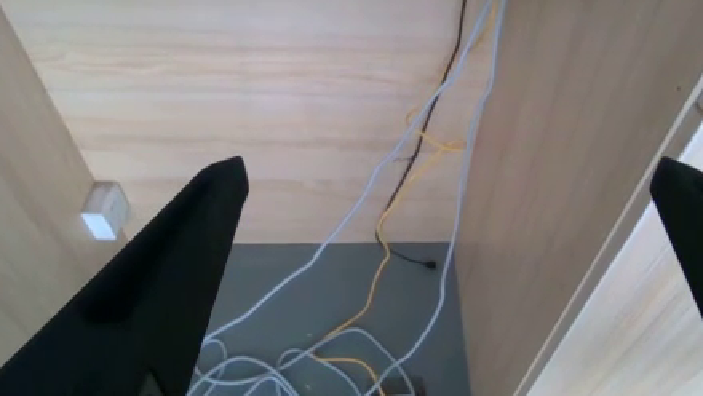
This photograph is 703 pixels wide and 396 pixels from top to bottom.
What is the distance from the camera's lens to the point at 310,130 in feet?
3.139

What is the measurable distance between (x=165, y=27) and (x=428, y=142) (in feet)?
1.498

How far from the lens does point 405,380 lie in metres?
0.993

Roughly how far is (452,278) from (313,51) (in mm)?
549

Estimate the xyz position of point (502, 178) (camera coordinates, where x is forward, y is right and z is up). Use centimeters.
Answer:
(78.0, 22.6, 2.8)

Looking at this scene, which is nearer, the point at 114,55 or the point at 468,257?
the point at 114,55

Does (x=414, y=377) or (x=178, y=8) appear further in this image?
(x=414, y=377)

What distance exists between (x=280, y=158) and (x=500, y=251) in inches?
17.50

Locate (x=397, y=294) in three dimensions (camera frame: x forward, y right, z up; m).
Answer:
(1.097, 0.097, -0.200)

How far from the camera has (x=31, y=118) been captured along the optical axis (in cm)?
87.9

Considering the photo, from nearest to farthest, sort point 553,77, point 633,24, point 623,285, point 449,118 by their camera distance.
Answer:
point 633,24 < point 623,285 < point 553,77 < point 449,118

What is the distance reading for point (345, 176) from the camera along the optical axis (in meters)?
1.035

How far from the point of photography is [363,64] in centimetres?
85.0

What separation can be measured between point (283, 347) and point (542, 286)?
58.7cm

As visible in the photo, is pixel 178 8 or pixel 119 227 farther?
pixel 119 227

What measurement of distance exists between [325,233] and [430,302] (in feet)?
0.884

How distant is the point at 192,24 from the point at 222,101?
13.9 centimetres

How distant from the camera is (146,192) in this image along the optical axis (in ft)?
3.584

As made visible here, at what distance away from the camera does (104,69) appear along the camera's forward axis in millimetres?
887

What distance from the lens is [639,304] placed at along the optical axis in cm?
47.4

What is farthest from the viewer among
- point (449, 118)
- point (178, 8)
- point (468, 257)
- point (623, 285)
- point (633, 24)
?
point (468, 257)

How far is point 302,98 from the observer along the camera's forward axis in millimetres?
907

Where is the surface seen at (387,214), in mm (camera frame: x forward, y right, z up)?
(1107, 78, -37)
